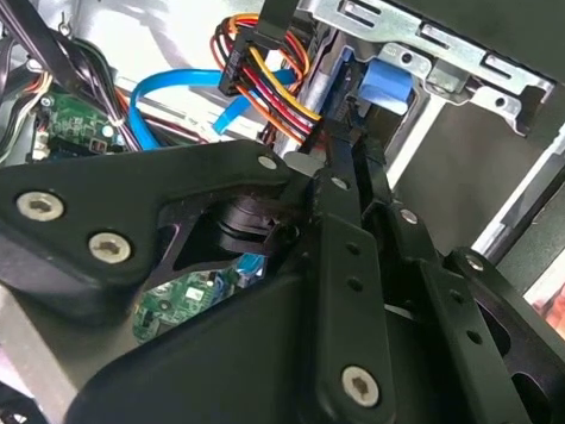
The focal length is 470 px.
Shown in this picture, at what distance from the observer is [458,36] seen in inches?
5.14

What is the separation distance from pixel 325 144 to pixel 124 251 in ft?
0.27

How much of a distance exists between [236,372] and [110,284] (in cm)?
2.1

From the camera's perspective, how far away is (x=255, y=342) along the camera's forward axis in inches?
2.87

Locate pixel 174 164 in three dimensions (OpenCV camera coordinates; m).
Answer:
(-0.021, -0.009, 0.094)

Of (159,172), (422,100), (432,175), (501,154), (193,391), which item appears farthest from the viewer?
(432,175)

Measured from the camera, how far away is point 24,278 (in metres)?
0.07

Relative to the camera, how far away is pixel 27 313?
68 mm

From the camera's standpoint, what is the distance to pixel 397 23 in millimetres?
130

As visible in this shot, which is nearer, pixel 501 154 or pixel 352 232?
pixel 352 232

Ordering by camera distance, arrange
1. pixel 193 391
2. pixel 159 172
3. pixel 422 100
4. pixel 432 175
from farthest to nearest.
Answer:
pixel 432 175 → pixel 422 100 → pixel 159 172 → pixel 193 391

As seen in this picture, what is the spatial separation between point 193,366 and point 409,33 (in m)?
0.11

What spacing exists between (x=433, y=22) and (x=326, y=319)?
97 mm

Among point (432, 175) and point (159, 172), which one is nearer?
point (159, 172)

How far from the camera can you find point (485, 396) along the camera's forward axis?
71 mm

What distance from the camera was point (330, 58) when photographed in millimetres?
163

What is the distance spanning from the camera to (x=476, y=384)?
2.86 inches

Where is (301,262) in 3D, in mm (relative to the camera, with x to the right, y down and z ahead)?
(4, 10, 93)

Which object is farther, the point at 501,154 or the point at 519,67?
the point at 501,154

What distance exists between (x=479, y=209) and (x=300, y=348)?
14.9cm

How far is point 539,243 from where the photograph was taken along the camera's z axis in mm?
163

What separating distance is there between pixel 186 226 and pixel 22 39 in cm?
13.9

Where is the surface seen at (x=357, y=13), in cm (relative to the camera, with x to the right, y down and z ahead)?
(2.1, -5.6, 13.0)
